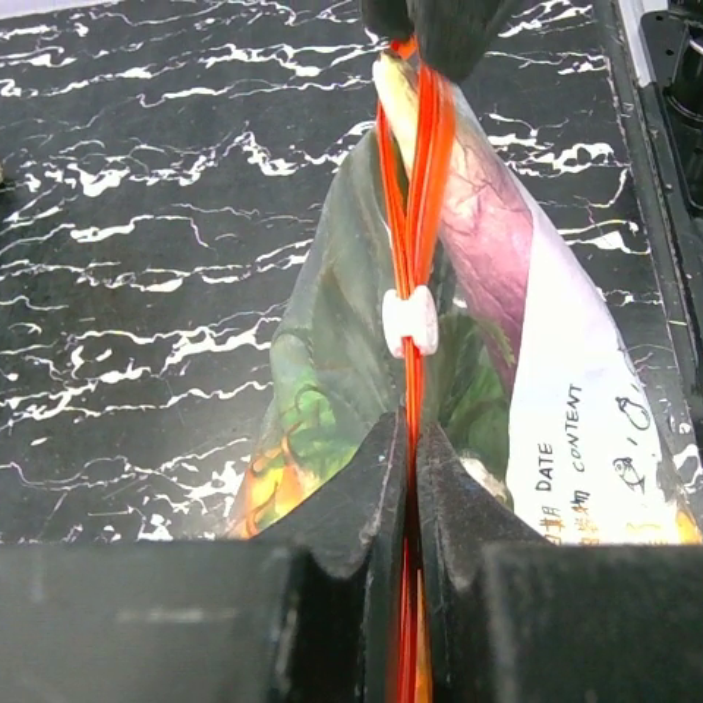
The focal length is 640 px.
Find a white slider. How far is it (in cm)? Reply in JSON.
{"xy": [407, 315], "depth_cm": 14.5}
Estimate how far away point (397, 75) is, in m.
0.16
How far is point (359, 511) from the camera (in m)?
0.09
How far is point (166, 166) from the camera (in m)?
0.51
